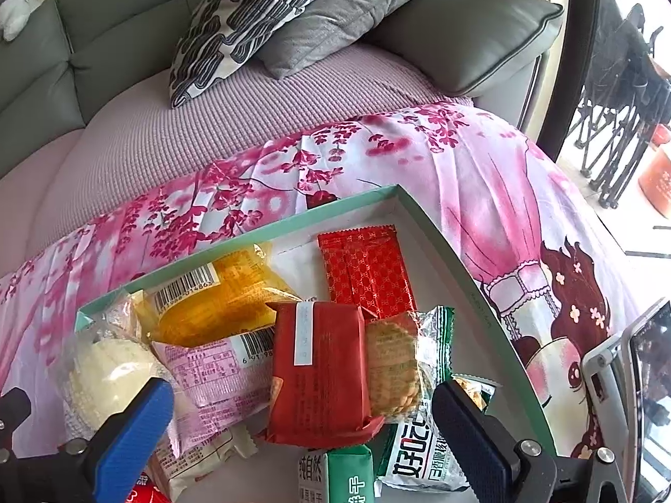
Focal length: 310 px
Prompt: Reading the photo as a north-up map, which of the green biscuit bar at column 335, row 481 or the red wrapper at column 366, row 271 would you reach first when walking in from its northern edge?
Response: The red wrapper

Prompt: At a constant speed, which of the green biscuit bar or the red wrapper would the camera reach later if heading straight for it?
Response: The red wrapper

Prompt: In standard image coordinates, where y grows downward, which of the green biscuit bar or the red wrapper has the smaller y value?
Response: The red wrapper

